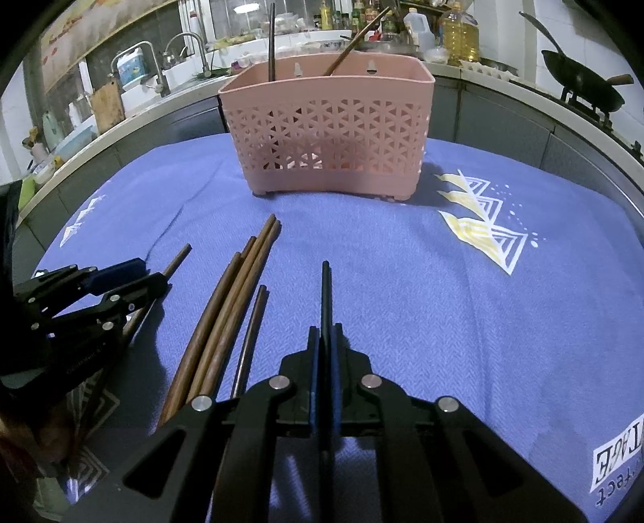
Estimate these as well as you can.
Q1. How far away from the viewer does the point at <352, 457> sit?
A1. About 9.1 centimeters

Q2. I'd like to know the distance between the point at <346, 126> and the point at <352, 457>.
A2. About 20.1 centimeters

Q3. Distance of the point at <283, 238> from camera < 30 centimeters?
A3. Yes

